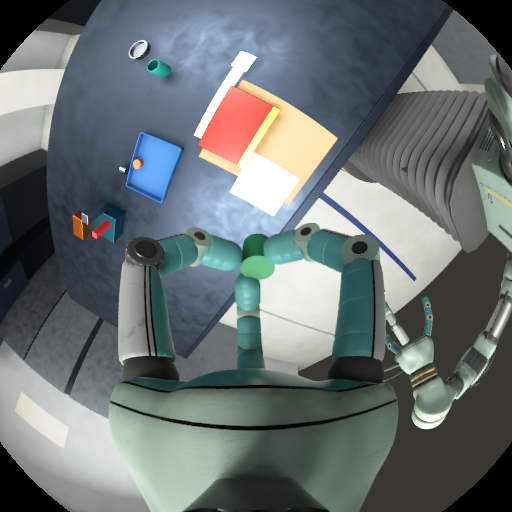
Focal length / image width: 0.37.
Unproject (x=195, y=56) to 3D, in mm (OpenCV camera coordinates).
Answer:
(-129, -425, 230)

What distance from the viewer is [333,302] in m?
1.890

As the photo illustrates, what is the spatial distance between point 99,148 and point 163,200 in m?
0.268

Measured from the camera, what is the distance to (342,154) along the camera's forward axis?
13.98 inches

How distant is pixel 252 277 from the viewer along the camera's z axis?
5.04 inches

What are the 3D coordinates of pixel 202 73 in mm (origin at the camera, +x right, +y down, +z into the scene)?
(-113, -385, 259)

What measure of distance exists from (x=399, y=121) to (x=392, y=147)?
0.144 meters

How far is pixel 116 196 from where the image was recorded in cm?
43.1

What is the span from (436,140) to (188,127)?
1.977 ft

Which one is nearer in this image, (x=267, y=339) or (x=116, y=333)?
(x=116, y=333)

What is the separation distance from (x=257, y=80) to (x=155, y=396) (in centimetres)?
46.0

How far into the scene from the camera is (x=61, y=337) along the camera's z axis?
964mm

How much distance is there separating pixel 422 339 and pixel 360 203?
1218 millimetres

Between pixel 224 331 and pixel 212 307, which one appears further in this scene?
pixel 224 331

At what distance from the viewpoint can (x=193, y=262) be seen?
9.7cm

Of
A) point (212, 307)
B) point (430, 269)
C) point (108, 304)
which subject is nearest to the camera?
point (212, 307)

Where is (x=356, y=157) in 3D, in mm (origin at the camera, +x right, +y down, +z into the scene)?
(441, -432, 679)

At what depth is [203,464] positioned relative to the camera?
0.015 m

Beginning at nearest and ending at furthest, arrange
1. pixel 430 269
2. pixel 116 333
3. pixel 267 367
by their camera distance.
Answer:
pixel 116 333
pixel 430 269
pixel 267 367

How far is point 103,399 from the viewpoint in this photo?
0.885m

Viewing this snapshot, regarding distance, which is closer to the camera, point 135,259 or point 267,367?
point 135,259

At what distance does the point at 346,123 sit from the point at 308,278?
1.489m

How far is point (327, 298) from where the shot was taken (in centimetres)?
185.1
